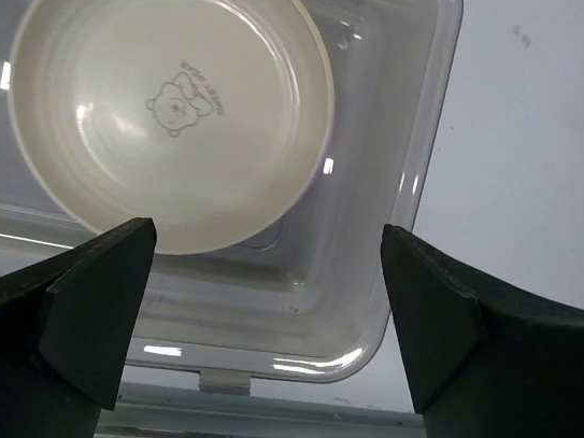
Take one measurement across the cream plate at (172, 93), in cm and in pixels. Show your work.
Physical span ≈ 19.8 cm
Edges: (15, 39), (325, 144)
Apparent span = √((325 − 15)² + (144 − 39)²) = 327 px
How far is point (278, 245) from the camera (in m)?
0.365
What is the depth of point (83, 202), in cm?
26.0
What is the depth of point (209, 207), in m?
0.289
